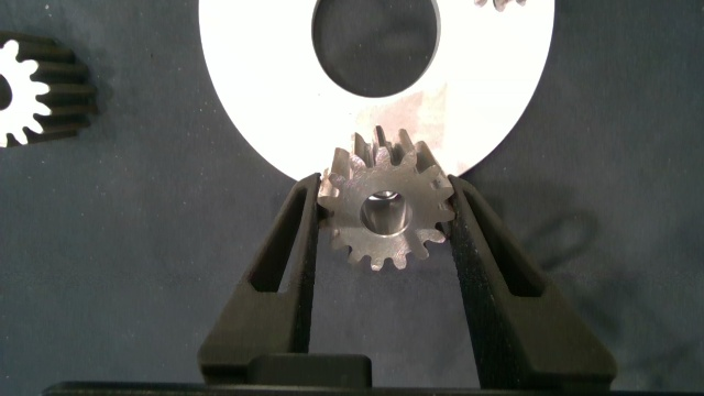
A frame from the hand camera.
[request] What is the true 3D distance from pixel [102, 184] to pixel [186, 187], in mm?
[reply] About 39 mm.
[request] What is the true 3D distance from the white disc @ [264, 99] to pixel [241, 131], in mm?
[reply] About 17 mm.
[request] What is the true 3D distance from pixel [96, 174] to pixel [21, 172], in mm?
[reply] About 34 mm.
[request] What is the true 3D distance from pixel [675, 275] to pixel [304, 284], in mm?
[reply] About 203 mm.
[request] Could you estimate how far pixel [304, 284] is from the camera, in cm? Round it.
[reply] 8 cm from the camera.
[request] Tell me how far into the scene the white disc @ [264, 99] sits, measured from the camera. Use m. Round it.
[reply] It's roughly 0.15 m from the lens.
